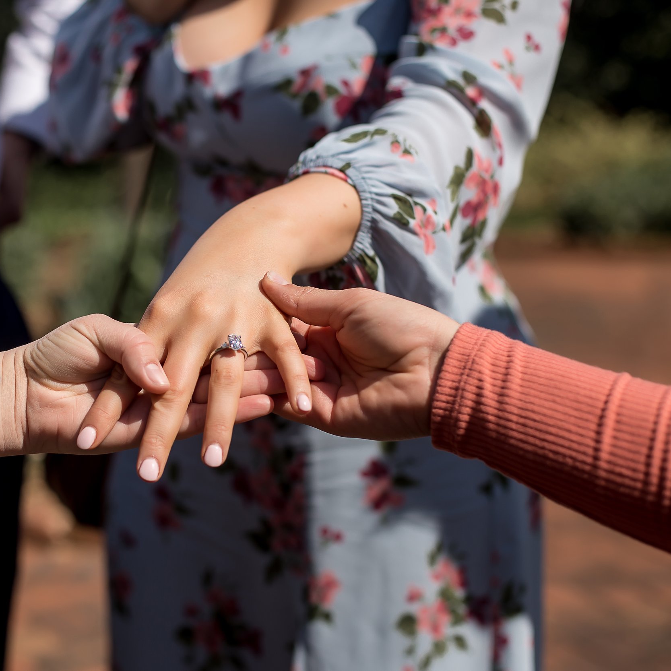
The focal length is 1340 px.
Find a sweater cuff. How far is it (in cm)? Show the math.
Location: (453, 386)
Opposite edges: (438, 448), (468, 323)
Size in the image = √((468 - 438)² + (448 - 323)²) = 129 px
Physical size ≈ 7.2 cm
Depth = focal length · physical size / size in the image = 1340 · 7.2 / 129 = 74.8 cm
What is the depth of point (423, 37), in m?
0.848
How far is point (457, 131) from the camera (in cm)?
83.5
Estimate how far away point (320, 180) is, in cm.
80.9
